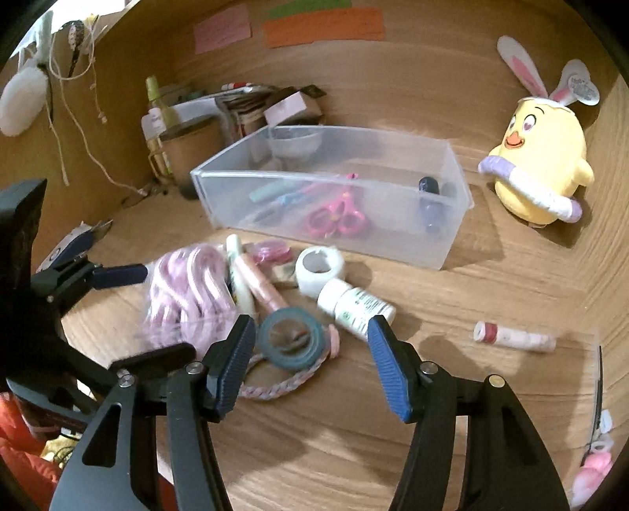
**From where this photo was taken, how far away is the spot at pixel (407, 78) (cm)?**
28 cm.

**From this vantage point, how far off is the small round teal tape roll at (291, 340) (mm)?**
154 mm.

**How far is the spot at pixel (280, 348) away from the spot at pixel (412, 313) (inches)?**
4 in.

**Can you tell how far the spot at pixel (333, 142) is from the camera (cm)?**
30 cm.

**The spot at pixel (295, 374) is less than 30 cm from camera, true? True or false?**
True.

